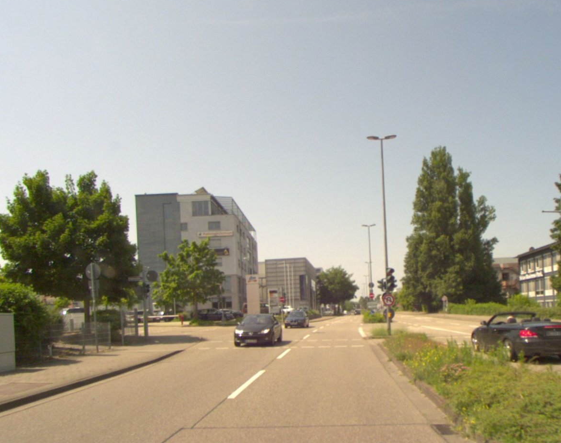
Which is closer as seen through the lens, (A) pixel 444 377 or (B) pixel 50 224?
(A) pixel 444 377

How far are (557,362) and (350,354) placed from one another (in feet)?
21.9

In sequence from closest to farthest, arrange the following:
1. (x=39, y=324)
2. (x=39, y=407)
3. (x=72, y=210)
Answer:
(x=39, y=407), (x=39, y=324), (x=72, y=210)

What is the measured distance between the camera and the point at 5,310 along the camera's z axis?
12.5m

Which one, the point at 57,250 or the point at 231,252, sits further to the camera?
the point at 231,252

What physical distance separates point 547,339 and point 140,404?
9.50 meters

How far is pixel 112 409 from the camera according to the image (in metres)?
7.59

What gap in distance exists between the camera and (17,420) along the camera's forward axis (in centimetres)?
702

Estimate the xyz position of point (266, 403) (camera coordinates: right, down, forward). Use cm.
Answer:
(-26, 327, 748)

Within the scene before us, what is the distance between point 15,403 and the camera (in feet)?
26.4

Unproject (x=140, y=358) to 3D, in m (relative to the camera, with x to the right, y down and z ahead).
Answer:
(-4.67, 4.67, 14.71)

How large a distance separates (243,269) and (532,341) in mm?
66211

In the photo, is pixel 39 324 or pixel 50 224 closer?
pixel 39 324

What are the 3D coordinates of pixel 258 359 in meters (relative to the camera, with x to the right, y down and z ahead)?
(-0.69, 4.63, 14.16)

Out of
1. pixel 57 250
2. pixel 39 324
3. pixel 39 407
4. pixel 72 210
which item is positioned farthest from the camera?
pixel 72 210

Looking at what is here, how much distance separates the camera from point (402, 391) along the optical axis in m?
8.07

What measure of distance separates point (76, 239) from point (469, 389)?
1975 cm

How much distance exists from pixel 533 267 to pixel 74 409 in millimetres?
75860

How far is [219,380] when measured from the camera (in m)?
10.1

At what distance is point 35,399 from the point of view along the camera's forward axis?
8275 mm

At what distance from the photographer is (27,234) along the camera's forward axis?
21.2m

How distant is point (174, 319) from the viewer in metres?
56.0

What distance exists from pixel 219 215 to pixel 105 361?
58260mm
